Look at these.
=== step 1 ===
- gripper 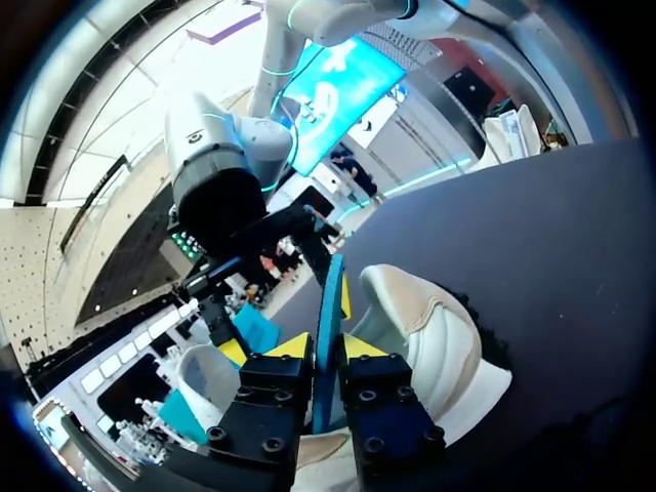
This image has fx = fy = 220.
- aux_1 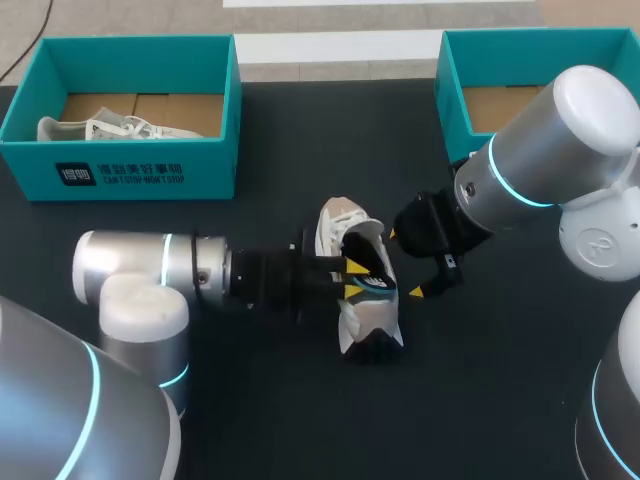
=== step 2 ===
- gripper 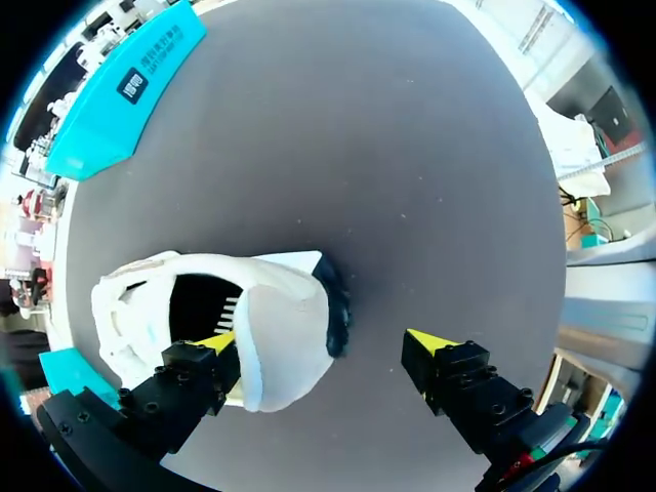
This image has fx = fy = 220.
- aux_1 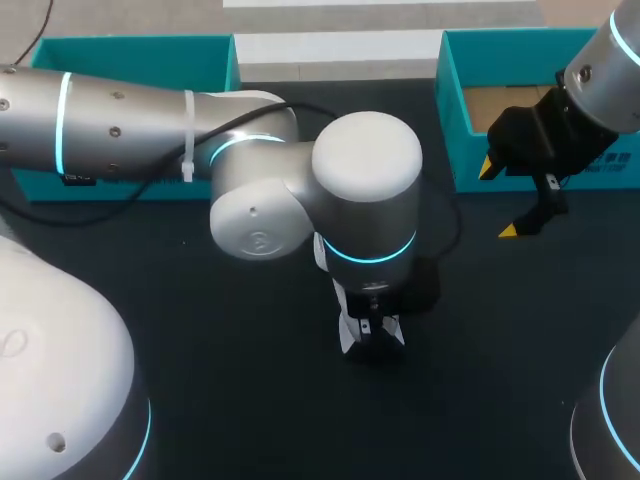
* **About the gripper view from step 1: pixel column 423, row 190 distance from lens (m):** 0.58
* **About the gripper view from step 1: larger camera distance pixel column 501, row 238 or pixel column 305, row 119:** pixel column 305, row 119
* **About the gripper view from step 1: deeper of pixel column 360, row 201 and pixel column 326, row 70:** pixel column 360, row 201
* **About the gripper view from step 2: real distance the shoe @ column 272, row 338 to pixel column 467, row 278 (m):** 0.18
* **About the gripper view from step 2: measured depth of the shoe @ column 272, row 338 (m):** 0.07
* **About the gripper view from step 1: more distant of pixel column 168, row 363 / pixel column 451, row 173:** pixel column 168, row 363
